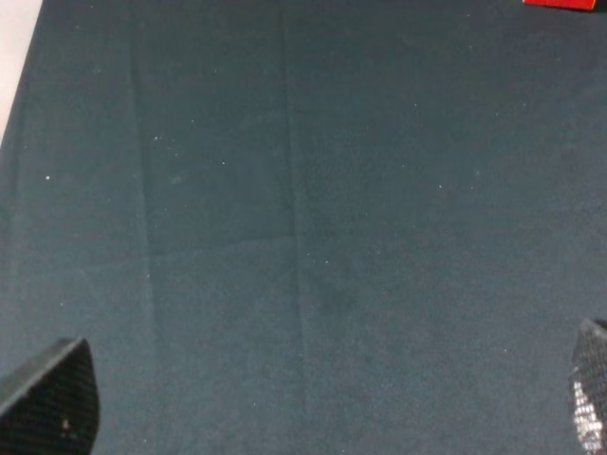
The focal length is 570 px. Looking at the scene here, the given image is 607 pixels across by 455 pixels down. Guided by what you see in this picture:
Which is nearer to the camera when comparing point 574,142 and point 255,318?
point 255,318

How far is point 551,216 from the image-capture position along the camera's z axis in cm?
38.0

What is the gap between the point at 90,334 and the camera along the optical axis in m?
0.359

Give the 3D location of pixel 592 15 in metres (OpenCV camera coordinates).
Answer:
(0.226, -0.172, 0.462)

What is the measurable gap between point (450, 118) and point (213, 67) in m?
0.191

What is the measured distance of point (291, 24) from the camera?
1.576 ft

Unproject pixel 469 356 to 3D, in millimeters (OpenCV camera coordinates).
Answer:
(94, 74, 339)

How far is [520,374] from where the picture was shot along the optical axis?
33.3 cm

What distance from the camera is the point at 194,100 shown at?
17.66 inches

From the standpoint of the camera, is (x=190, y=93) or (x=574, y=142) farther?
(x=190, y=93)

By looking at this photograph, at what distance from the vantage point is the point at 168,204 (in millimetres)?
403

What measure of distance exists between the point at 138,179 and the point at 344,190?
0.486 ft

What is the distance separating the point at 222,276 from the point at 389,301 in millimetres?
108

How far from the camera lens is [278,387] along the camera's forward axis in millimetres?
336

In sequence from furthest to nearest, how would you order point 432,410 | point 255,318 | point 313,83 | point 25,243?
1. point 313,83
2. point 25,243
3. point 255,318
4. point 432,410

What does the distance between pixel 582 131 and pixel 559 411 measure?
0.652 feet

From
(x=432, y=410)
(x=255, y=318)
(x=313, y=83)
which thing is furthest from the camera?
(x=313, y=83)

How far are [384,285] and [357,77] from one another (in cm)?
17.6

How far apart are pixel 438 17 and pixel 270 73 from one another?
0.144m

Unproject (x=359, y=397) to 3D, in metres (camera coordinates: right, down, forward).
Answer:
(0.029, 0.095, 0.331)

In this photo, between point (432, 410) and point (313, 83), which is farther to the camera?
point (313, 83)

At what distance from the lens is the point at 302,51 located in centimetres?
46.5

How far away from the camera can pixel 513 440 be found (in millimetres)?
315
